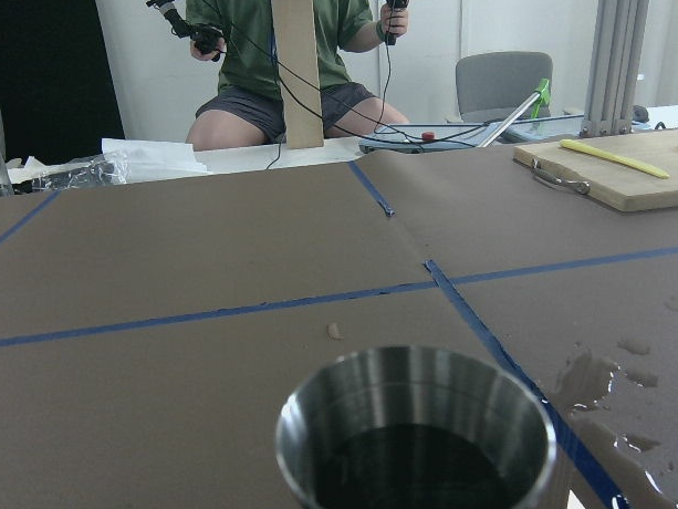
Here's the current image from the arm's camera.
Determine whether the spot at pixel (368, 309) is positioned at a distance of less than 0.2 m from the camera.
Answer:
No
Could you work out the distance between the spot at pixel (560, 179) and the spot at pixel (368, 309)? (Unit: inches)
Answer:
Around 12.9 in
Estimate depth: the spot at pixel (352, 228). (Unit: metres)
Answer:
Around 0.502 m
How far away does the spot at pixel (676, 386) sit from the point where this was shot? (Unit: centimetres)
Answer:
Around 26.5 cm
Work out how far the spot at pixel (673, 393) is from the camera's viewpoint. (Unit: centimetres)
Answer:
Around 26.1 cm
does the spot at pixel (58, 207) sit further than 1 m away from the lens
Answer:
No
